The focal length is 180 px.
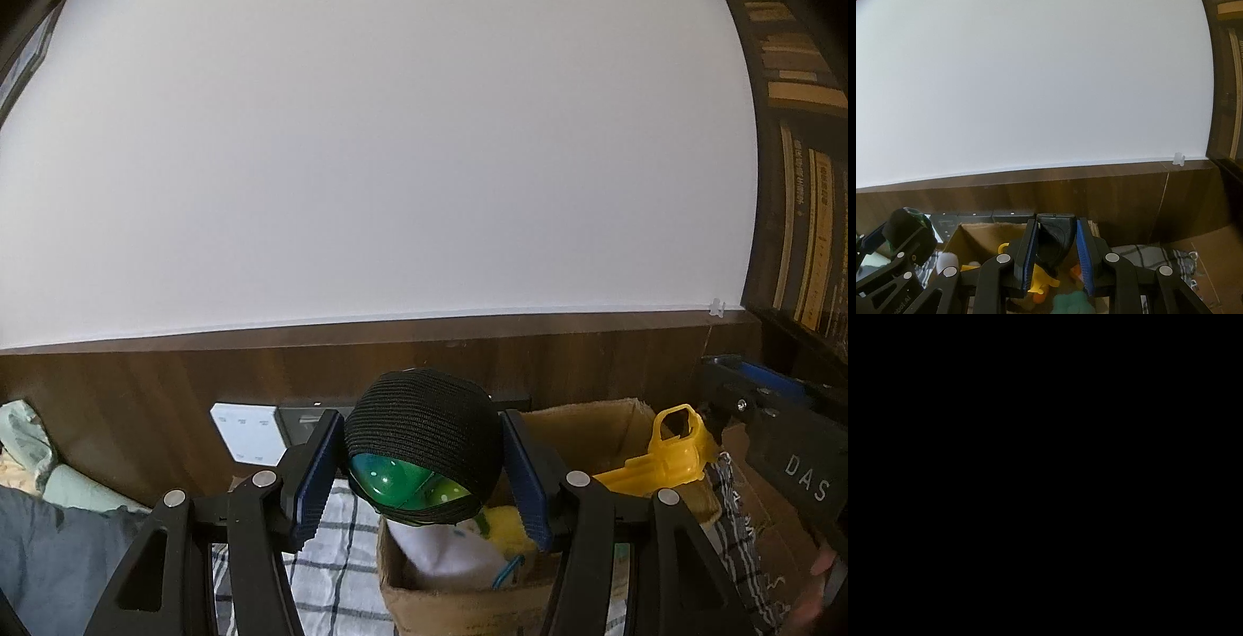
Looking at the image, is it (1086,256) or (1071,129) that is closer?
(1086,256)

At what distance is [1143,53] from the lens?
0.24 metres

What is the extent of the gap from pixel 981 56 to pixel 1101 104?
0.22 m

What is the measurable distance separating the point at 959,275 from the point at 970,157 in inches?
11.72

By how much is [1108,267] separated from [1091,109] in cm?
25.6

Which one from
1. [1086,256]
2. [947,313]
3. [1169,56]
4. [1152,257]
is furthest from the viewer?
[1152,257]

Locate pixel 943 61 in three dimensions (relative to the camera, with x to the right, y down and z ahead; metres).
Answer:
(-0.196, -0.184, 0.257)

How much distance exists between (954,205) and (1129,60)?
0.42 meters

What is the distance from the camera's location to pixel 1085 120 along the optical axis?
29.1 centimetres

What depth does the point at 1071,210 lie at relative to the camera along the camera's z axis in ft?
1.01

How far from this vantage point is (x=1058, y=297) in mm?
240

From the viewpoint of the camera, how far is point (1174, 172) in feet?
0.87

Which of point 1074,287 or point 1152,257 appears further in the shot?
point 1152,257

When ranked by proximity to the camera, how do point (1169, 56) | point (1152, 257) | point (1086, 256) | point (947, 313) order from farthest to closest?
point (1152, 257) → point (1169, 56) → point (1086, 256) → point (947, 313)

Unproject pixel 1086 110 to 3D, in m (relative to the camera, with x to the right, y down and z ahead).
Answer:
(0.060, -0.077, 0.285)

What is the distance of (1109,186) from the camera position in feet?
0.93

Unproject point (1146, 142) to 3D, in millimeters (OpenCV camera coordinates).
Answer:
(177, -30, 294)

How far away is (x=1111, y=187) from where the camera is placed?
0.933 feet

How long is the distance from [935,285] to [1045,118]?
0.901 feet

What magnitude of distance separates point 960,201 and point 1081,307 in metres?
0.30

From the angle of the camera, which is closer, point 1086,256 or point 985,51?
point 1086,256

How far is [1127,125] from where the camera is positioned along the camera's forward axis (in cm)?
28.7

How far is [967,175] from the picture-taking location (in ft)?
1.10
